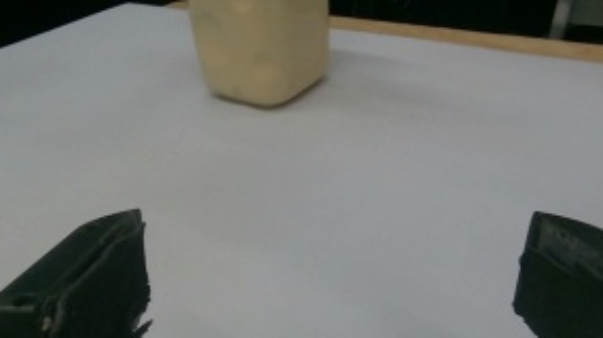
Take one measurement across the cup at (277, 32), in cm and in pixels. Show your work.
True size ~ 10.0 cm
Edge pixels: (193, 32), (329, 32)
Size in the image = 329 - 193 = 136 px
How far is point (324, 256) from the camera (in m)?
0.218
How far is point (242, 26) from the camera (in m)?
0.304
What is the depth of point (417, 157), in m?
0.277
